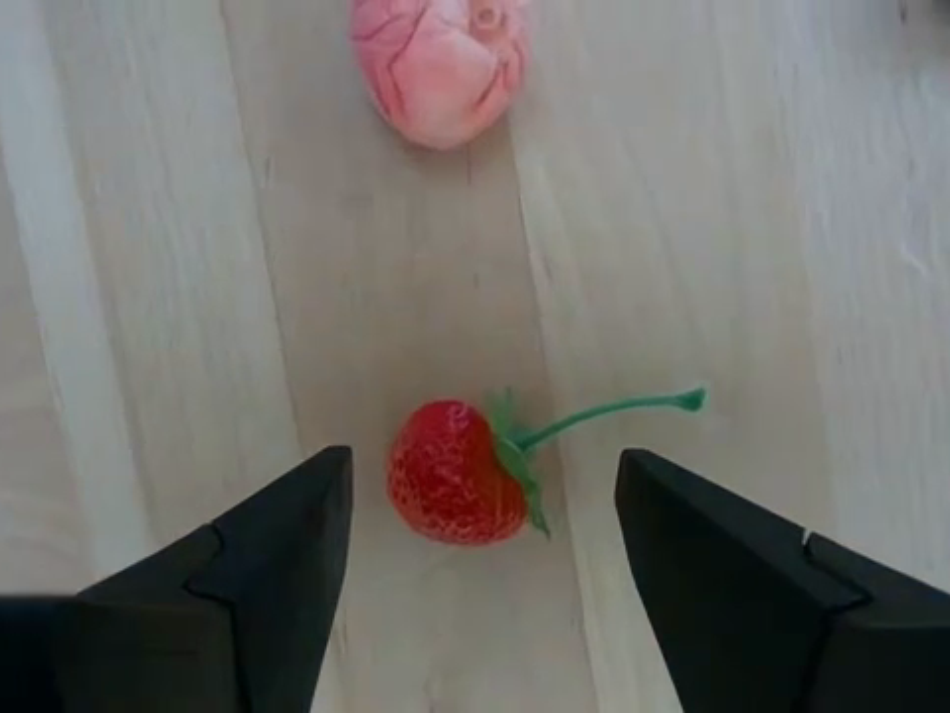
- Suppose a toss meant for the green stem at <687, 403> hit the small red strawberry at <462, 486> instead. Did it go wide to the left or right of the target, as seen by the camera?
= left
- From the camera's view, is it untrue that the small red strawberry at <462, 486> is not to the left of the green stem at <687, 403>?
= yes
